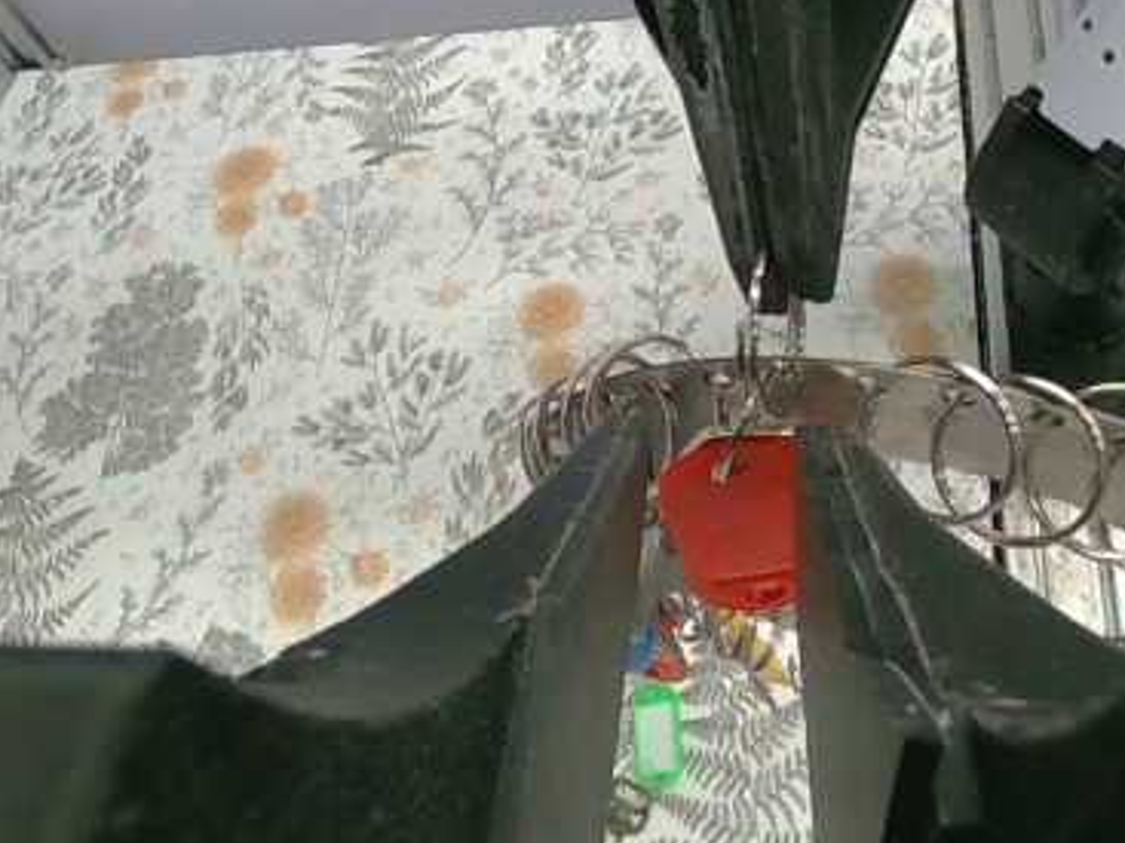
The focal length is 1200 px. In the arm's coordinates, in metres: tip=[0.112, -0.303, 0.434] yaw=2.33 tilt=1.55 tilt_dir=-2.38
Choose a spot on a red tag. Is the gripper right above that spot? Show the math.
Red tag: pixel (728, 525)
Going straight down, the gripper lands at: (732, 519)
Error right in the picture: about -0.001 m
Error up in the picture: about 0.001 m
Picture right, in the arm's axes = (cos(yaw), sin(yaw)) = (cos(2.33), sin(2.33)) = (-0.688, 0.725)
Picture up, in the arm's axes = (-sin(yaw), cos(yaw)) = (-0.725, -0.688)
Move = error right * picture right + error up * picture up = -0.001 * (-0.688, 0.725) + 0.001 * (-0.725, -0.688) = (0.000, -0.001) m
Goal = tip + move = (0.112, -0.303) + (0.000, -0.001) = (0.112, -0.304) m
Length of the move = sqrt(0.000^2 + (-0.001)^2) = 0.001 m
Lined up (within 0.02 m)? 0.001 < 0.02, so yes
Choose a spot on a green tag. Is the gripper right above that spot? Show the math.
Green tag: pixel (654, 709)
Going straight down, the gripper lands at: (732, 519)
Error right in the picture: about -0.093 m
Error up in the picture: about 0.114 m, ignoring height (the point only appears below the landing spot because of the viewpoint)
Picture right, in the arm's axes = (cos(yaw), sin(yaw)) = (cos(2.33), sin(2.33)) = (-0.688, 0.725)
Picture up, in the arm's axes = (-sin(yaw), cos(yaw)) = (-0.725, -0.688)
Move = error right * picture right + error up * picture up = -0.093 * (-0.688, 0.725) + 0.114 * (-0.725, -0.688) = (-0.019, -0.146) m
Goal = tip + move = (0.112, -0.303) + (-0.019, -0.146) = (0.093, -0.449) m
Length of the move = sqrt((-0.019)^2 + (-0.146)^2) = 0.147 m
Lined up (within 0.02 m)? 0.147 >= 0.02, so no
